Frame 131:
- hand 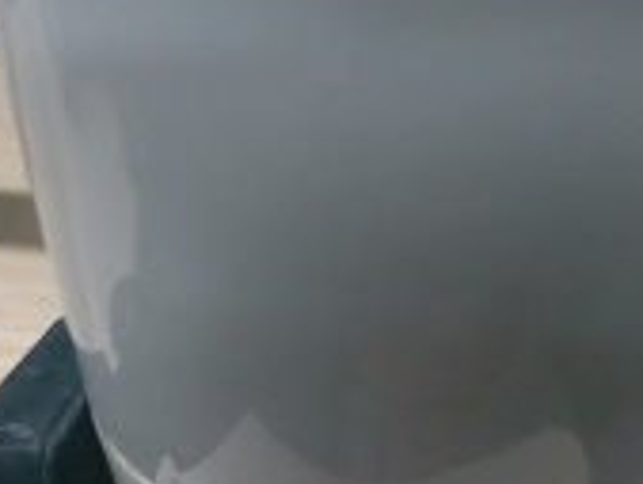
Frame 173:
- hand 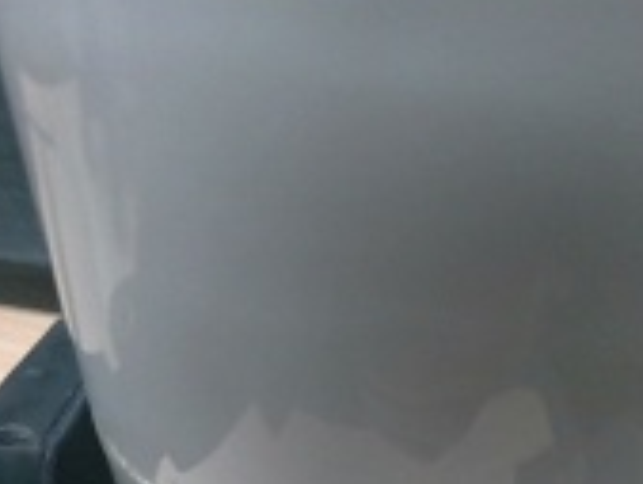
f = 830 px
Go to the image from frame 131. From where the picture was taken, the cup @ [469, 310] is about 5 cm away.
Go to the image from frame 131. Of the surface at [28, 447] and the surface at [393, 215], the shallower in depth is the surface at [393, 215].
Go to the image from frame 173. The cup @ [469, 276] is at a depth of 5 cm.
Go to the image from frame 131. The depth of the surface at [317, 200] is 5 cm.
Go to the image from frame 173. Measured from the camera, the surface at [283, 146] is 4 cm away.
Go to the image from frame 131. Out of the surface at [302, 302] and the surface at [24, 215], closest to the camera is the surface at [302, 302].
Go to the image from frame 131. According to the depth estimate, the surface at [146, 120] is 5 cm from the camera.
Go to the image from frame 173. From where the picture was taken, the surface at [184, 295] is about 5 cm away.
